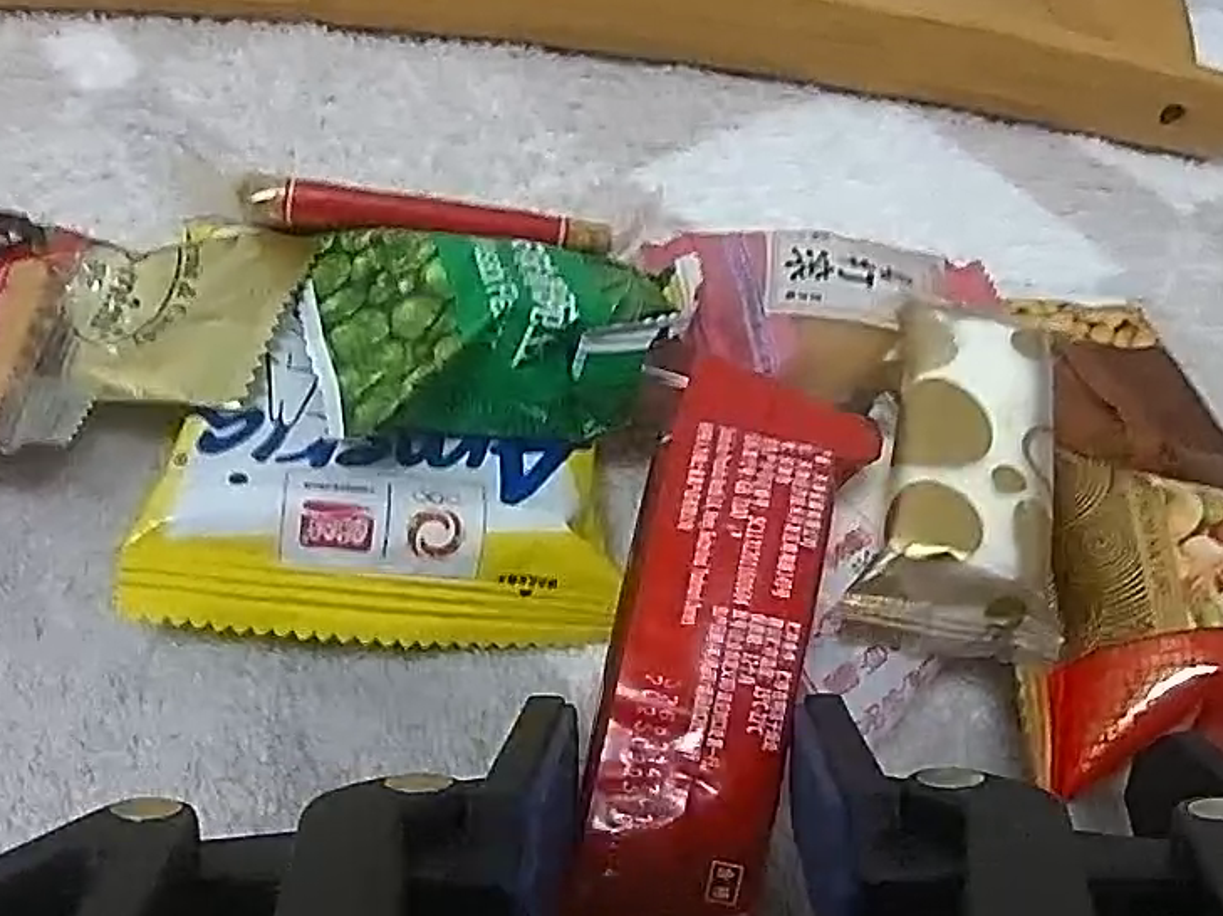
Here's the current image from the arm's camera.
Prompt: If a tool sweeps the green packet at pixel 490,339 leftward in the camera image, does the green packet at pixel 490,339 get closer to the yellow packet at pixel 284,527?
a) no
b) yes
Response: b) yes

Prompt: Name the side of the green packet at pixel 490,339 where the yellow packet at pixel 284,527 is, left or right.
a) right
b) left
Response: b) left

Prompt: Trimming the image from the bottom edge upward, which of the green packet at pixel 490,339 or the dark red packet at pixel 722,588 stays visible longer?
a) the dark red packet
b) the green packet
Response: b) the green packet

